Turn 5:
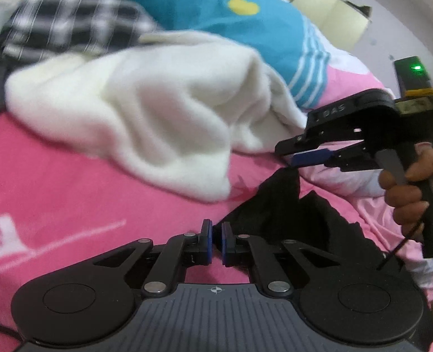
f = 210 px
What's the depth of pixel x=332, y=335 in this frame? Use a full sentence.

From the lens, pixel x=332, y=335 is about 3.5 cm away.

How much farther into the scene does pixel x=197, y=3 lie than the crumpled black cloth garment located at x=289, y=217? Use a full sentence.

The offset in depth of pixel x=197, y=3 relative to the crumpled black cloth garment located at x=289, y=217 is 6.4 cm.

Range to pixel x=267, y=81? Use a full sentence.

In camera coordinates, pixel x=267, y=81 has a depth of 23.0 cm.

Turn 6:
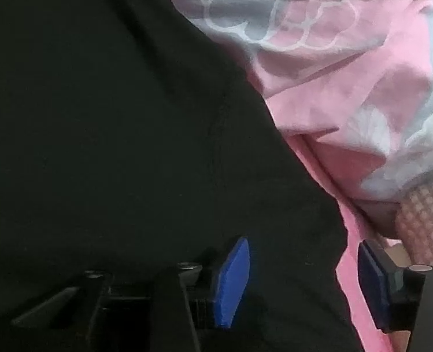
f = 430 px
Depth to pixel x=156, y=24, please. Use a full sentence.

From the lens, pixel x=156, y=24 is about 18.3 cm away.

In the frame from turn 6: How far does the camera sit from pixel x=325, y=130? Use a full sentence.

The camera is separated from pixel x=325, y=130 by 30.9 cm.

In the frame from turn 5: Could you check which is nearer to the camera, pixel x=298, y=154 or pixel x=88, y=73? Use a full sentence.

Of pixel x=298, y=154 and pixel x=88, y=73, the one in front from the camera's view is pixel x=88, y=73.

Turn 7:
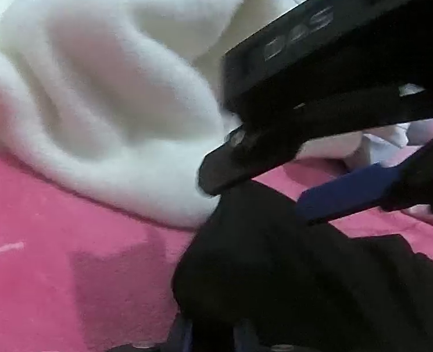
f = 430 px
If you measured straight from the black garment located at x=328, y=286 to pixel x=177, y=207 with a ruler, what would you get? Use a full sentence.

The segment joining the black garment located at x=328, y=286 and pixel x=177, y=207 has a length of 8.2 cm.

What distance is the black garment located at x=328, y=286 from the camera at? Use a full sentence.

The black garment located at x=328, y=286 sits 20.1 cm from the camera.

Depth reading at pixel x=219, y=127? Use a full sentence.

The distance from the camera to pixel x=219, y=127 is 22.7 cm.

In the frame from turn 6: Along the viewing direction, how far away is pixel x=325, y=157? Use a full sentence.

The camera depth at pixel x=325, y=157 is 34.7 cm.

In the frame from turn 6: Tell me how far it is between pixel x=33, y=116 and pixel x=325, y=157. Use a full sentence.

The segment joining pixel x=33, y=116 and pixel x=325, y=157 has a length of 27.7 cm.

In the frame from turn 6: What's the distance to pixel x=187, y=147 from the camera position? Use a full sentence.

Measured from the camera, pixel x=187, y=147 is 17.2 cm away.

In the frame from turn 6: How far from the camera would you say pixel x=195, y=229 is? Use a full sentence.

The camera sees pixel x=195, y=229 at a depth of 15.5 cm.

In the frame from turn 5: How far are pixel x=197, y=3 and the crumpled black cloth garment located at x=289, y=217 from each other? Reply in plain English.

Straight-line distance, pixel x=197, y=3 to the crumpled black cloth garment located at x=289, y=217: 36.1 cm.

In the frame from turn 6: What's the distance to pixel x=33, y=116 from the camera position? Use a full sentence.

The distance from the camera to pixel x=33, y=116 is 10.7 cm.

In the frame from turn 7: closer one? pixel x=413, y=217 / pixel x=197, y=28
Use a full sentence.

Pixel x=413, y=217 and pixel x=197, y=28 differ in depth, and the closer of them is pixel x=197, y=28.

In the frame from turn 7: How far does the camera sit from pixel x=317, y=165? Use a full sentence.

The camera sees pixel x=317, y=165 at a depth of 34.6 cm.

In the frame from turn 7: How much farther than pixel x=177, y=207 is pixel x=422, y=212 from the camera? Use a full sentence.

The front-to-back separation from pixel x=177, y=207 back to pixel x=422, y=212 is 14.8 cm.

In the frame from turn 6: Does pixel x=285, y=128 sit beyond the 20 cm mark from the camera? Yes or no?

Yes

